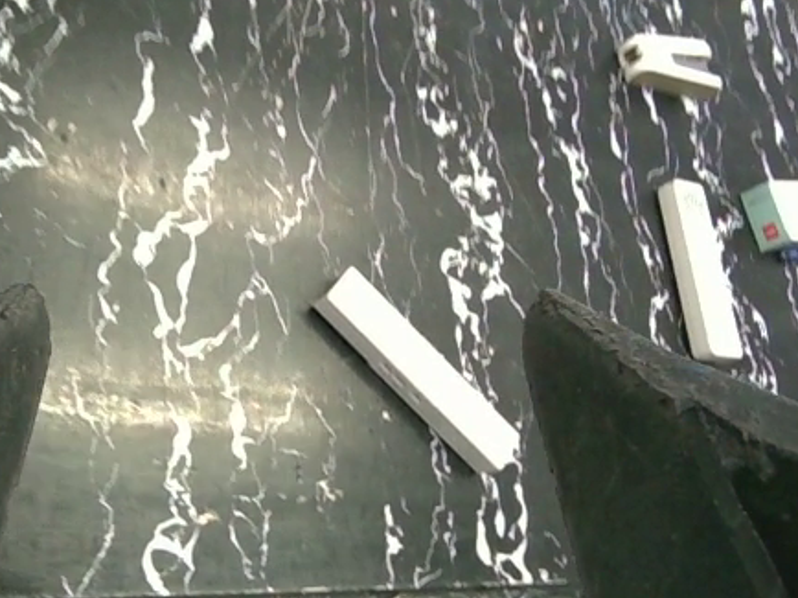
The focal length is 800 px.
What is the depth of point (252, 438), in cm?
44.8
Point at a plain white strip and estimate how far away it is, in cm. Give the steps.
Position in the image: (420, 372)
Edge pixels: (331, 287), (508, 464)
Apparent size = √((508 - 331)² + (464 - 287)²) = 250 px
Actual size ≈ 15.4 cm
Depth = focal length · actual size / apparent size = 800 · 15.4 / 250 = 49.3 cm
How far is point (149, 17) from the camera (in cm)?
52.8
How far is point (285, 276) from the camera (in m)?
0.497
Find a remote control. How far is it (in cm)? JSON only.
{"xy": [699, 269], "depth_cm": 63.4}
